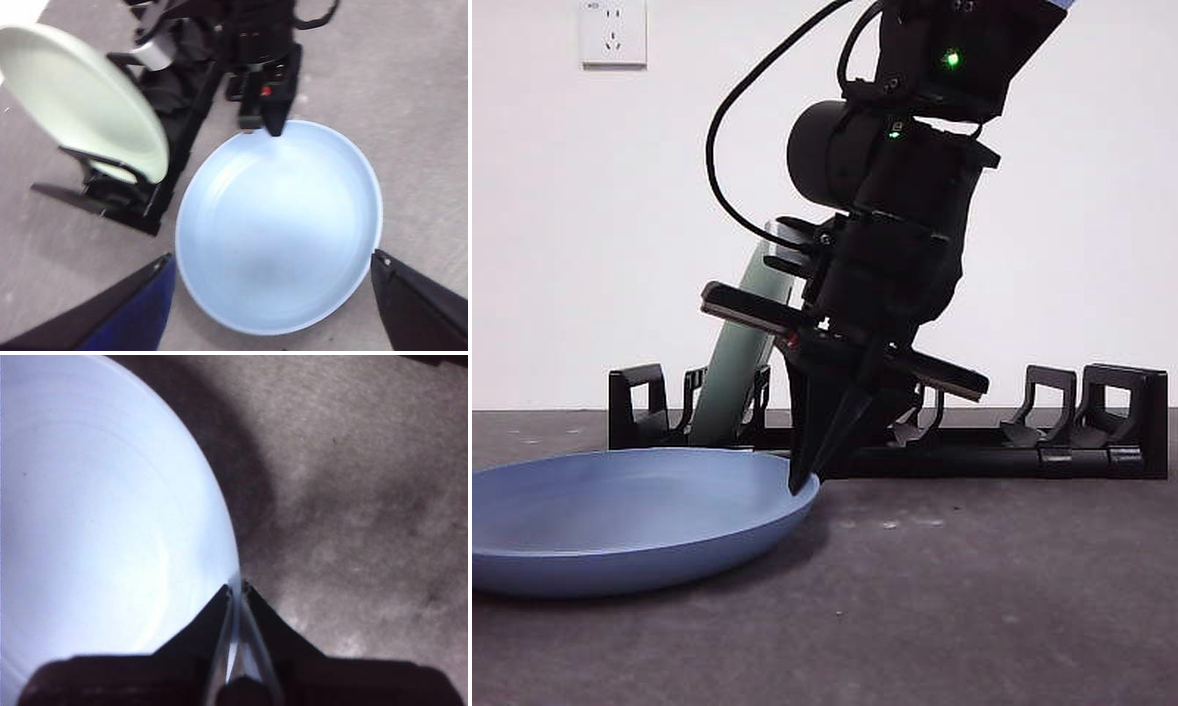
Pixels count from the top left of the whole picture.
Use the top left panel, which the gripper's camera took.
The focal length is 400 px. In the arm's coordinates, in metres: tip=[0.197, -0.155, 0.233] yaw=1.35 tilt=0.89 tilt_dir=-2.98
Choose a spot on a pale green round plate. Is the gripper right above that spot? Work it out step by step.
Pale green round plate: pixel (84, 101)
Going straight down, the gripper lands at: (392, 327)
Error right in the picture ≈ -0.267 m
Error up in the picture ≈ 0.230 m
Picture right, in the arm's axes = (cos(yaw), sin(yaw)) = (cos(1.35), sin(1.35)) = (0.219, 0.976)
Picture up, in the arm's axes = (-sin(yaw), cos(yaw)) = (-0.976, 0.219)
Move = error right * picture right + error up * picture up = -0.267 * (0.219, 0.976) + 0.230 * (-0.976, 0.219) = (-0.283, -0.210) m
Goal = tip + move = (0.197, -0.155) + (-0.283, -0.210) = (-0.086, -0.365) m
Length of the move = sqrt((-0.283)^2 + (-0.210)^2) = 0.352 m
Lined up (within 0.02 m)? 0.352 >= 0.02, so no
